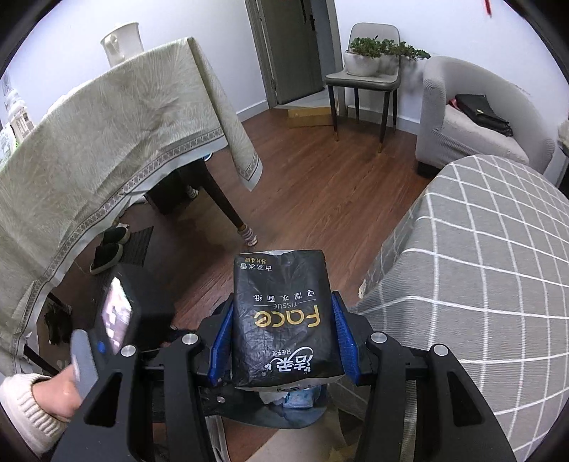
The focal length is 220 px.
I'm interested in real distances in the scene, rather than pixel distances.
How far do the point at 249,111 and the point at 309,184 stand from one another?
1.384 meters

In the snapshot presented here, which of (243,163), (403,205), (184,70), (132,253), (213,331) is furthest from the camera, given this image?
(132,253)

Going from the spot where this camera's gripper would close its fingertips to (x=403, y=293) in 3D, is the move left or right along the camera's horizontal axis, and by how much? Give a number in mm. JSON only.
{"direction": "right", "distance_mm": 67}

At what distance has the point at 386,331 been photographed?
0.362 ft

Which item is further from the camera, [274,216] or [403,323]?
[274,216]

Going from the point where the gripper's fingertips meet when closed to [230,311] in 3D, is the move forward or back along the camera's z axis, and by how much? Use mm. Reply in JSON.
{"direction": "back", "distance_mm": 31}

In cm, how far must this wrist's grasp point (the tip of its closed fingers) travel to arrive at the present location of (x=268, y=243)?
70.2

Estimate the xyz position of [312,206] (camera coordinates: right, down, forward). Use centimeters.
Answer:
(12.3, -14.1, 92.0)

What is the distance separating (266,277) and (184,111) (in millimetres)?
426

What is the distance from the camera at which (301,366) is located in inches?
3.20

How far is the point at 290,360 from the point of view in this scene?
83 mm

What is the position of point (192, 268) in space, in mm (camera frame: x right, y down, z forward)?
(-361, 113, 812)

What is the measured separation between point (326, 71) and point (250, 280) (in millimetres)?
3063

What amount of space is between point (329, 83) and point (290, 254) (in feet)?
4.248

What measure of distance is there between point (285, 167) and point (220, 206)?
0.587 metres

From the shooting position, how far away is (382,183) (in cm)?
94.6

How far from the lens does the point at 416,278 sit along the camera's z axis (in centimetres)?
10.8

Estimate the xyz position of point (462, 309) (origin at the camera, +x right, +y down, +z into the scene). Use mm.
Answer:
(102, 40, 89)

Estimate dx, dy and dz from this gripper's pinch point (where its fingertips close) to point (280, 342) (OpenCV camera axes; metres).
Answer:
(-0.002, 0.008, -0.042)

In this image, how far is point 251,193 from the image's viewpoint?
1048mm

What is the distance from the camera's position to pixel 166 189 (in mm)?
1001

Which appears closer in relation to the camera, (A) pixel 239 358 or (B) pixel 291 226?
(A) pixel 239 358

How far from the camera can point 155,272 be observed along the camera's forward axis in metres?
0.829

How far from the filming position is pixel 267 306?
99 mm

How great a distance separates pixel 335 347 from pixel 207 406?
14.1 centimetres

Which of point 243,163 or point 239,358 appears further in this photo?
point 243,163

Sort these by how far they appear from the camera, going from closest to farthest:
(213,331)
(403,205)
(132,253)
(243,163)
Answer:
1. (213,331)
2. (243,163)
3. (403,205)
4. (132,253)
